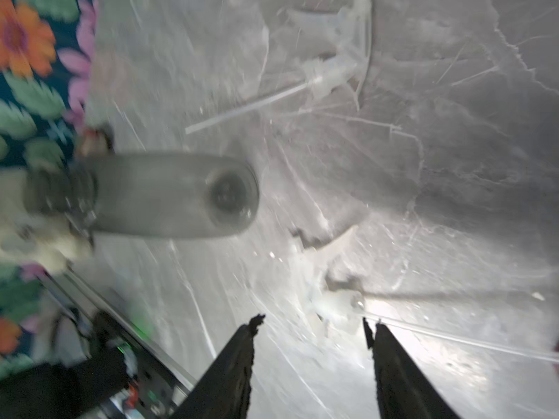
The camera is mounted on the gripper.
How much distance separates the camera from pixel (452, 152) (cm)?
approximately 16.2 centimetres
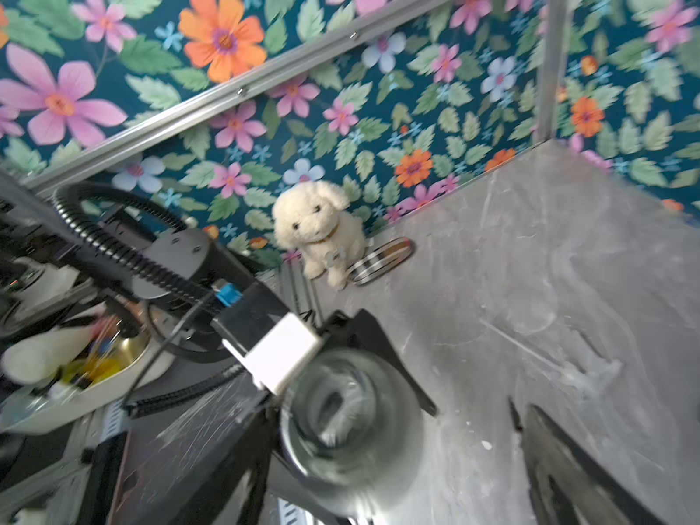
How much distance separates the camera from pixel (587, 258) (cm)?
approximately 50.0 centimetres
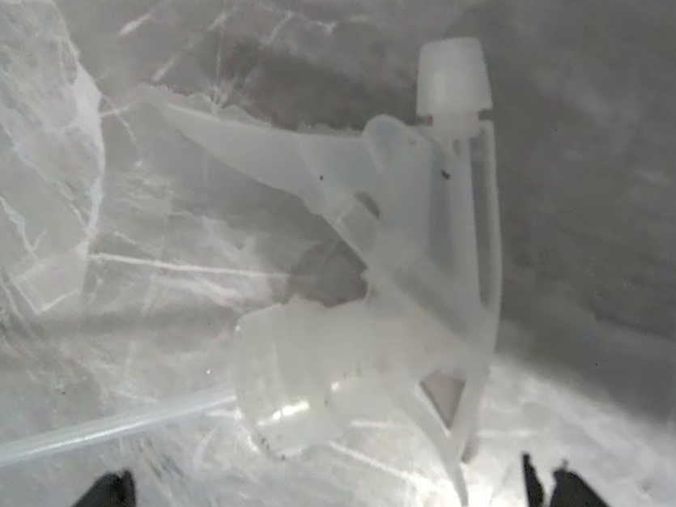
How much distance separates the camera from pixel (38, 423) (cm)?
approximately 17.8 centimetres
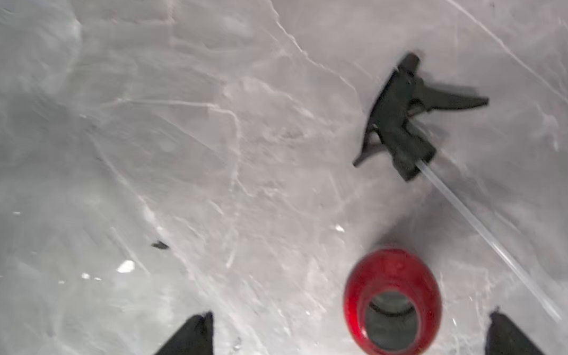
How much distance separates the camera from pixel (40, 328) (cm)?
approximately 33.8 centimetres
